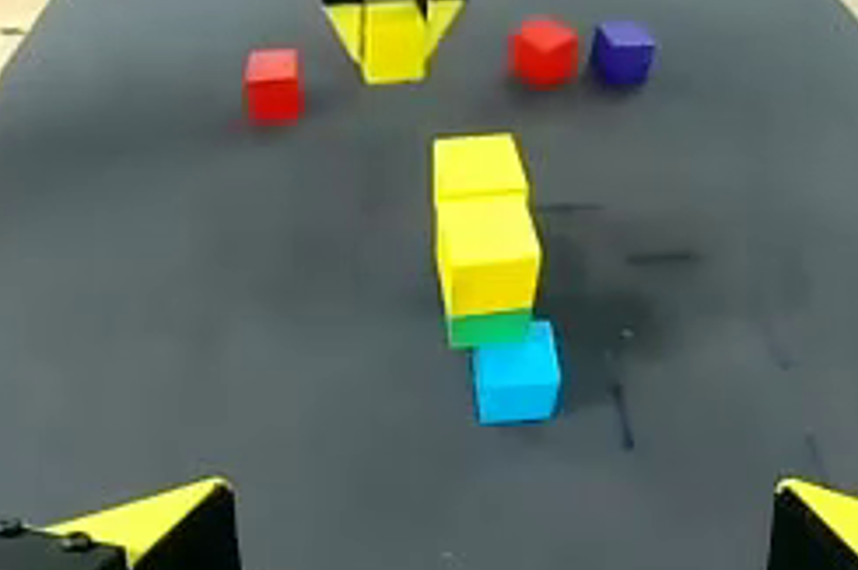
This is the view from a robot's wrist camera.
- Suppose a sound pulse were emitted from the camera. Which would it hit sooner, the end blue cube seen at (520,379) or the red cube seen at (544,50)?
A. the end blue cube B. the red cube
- A
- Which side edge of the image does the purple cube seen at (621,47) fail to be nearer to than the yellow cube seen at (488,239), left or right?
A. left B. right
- A
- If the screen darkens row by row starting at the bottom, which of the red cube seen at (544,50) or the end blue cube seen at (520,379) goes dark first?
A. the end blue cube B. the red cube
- A
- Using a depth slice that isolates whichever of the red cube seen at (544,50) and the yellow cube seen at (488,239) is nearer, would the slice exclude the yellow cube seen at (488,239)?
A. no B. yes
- A
